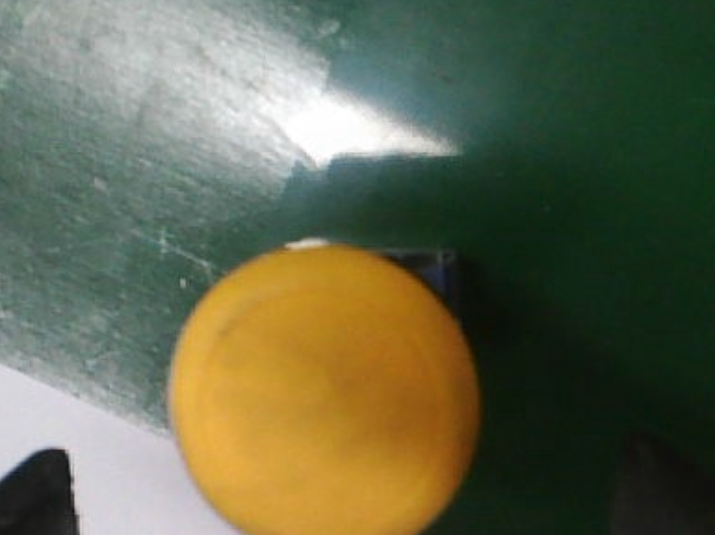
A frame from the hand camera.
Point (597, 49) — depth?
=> About 0.177 meters from the camera.
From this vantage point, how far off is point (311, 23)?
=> 0.180 meters.
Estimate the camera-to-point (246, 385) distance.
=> Somewhere near 0.116 meters.
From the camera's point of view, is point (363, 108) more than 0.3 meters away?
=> No
